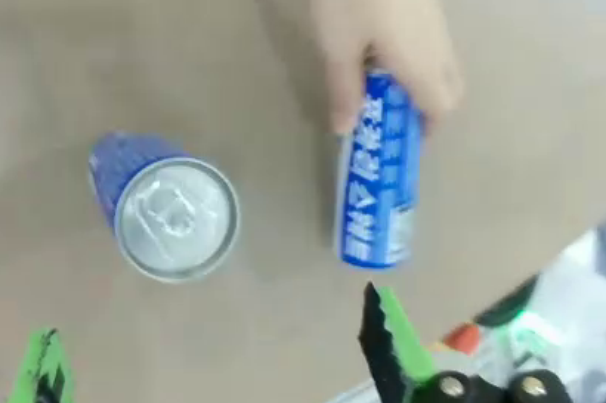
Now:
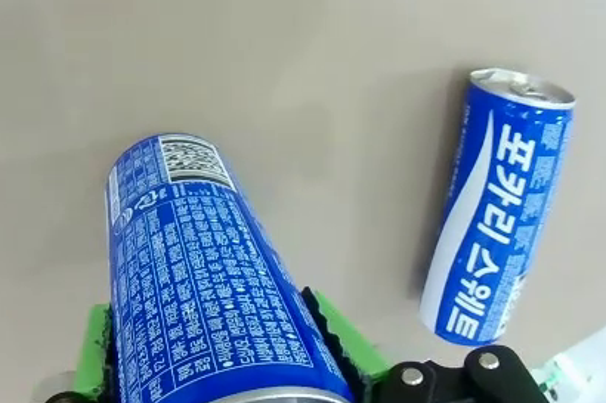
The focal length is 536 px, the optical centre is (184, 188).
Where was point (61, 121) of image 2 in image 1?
[66, 129]
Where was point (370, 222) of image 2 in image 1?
[279, 178]
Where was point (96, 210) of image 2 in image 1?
[94, 186]
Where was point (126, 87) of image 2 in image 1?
[102, 104]
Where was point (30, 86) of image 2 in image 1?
[45, 109]
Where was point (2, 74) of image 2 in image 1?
[28, 104]
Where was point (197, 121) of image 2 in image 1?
[147, 120]
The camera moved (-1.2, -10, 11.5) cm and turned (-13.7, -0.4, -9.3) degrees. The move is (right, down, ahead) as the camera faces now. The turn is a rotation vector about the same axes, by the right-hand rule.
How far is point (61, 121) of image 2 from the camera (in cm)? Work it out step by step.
Match in image 1: (66, 129)
Lens distortion: small
With the camera's turn undone = (66, 129) rotated by (13.7, 0.4, 9.3) degrees = (85, -26)
Parallax in y = -26 - 121 = -147 px
Pixels from centre = -26 - 188 = -214 px
Depth = (focal length * move down - pixels from centre * move ahead) / parallax = (536 * (-10) - (-214) * 11.5) / (-147) = (-5360 - (-2461)) / (-147) = -2899 / (-147) = 19.7 cm
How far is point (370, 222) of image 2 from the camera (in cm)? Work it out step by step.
Match in image 1: (279, 178)
Lens distortion: too large to triangulate
Depth ≈ 24.9 cm
